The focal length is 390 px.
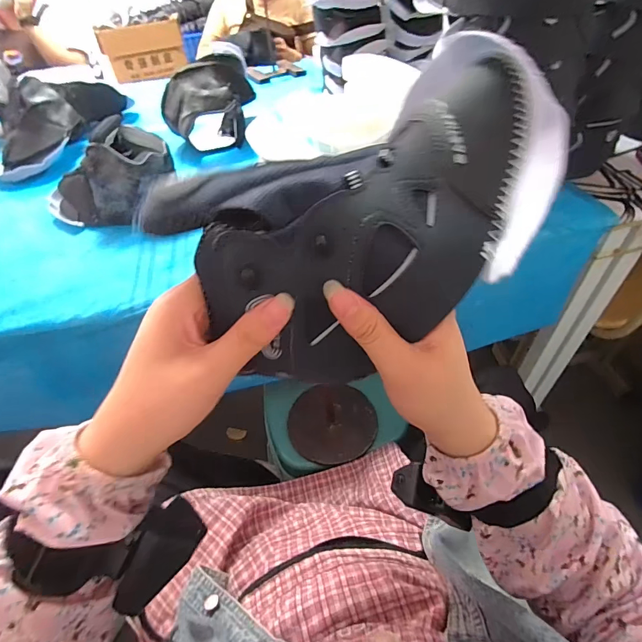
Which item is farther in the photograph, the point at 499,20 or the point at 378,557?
the point at 499,20

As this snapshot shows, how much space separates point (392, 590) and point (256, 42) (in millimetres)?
1659

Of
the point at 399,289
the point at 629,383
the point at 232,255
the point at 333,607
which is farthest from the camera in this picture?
the point at 629,383

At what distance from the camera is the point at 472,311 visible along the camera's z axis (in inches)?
26.67

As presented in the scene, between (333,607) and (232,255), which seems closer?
(232,255)

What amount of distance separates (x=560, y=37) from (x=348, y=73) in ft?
1.203

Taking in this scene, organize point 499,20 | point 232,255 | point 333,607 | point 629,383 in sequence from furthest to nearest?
1. point 629,383
2. point 499,20
3. point 333,607
4. point 232,255

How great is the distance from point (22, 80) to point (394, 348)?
1105 mm

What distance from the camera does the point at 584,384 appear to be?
1.218 meters

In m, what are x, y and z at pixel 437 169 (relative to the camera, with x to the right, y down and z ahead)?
(0.065, -0.084, 0.215)

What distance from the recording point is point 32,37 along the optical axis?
1.480 metres

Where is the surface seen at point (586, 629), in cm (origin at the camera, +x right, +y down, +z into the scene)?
(17.7, 20.6, 25.8)

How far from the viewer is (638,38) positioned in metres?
0.541

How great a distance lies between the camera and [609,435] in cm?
115.7

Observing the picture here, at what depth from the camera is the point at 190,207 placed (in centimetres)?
19.0

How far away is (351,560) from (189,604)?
6.71 inches

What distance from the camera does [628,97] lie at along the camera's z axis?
23.88 inches

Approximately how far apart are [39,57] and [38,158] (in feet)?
3.604

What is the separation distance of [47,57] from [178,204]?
197.0 cm

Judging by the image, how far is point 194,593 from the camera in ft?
1.324

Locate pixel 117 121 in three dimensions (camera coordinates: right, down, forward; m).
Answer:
(-0.355, -0.347, 0.673)

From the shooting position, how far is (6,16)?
156.6cm

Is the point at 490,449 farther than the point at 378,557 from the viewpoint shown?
No
